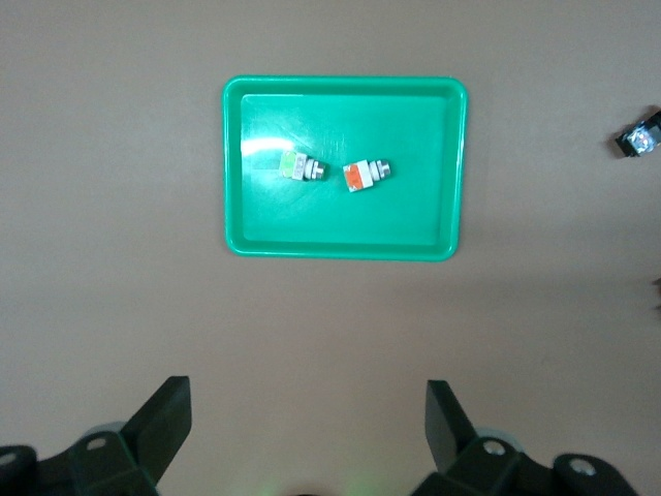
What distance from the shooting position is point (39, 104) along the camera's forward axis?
587 millimetres

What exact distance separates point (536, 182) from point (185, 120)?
52.1 cm

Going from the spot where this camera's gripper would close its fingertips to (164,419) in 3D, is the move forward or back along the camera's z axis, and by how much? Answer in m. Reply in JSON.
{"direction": "back", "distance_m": 0.035}

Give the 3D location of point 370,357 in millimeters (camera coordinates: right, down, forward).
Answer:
(58, 167, 638)

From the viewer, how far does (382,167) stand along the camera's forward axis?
1.846ft

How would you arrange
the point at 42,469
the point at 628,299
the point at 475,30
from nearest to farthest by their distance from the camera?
1. the point at 42,469
2. the point at 475,30
3. the point at 628,299

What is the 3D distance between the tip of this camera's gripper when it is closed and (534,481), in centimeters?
8.8

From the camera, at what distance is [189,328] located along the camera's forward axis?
64.2cm

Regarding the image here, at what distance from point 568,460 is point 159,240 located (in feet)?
2.025

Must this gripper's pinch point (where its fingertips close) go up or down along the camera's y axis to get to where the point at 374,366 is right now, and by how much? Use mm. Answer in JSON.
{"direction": "down", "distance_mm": 120}

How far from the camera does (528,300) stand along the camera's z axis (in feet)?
2.006

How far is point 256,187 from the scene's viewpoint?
59.9 cm

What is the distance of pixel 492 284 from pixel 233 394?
45.0 cm

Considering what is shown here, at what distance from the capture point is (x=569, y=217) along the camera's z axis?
587mm

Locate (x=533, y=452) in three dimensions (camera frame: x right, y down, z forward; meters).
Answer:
(0.330, 0.330, 0.656)

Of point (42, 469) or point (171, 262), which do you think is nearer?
point (42, 469)

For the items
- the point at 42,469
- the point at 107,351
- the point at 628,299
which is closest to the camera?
the point at 42,469

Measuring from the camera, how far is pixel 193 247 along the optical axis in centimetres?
61.8

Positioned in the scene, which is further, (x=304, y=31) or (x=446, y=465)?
(x=304, y=31)

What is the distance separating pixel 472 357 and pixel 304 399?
28.0cm

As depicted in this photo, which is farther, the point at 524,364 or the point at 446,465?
the point at 524,364

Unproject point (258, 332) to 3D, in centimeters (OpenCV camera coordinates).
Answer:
(-12.0, 12.7, 63.8)

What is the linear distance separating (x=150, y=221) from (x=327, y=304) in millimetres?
302

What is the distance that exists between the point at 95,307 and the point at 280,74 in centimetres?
46.6

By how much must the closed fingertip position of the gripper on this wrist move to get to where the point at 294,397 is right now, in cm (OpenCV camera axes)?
(-5.4, 17.5, 49.2)

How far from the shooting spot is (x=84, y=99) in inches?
22.97

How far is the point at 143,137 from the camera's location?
0.591 meters
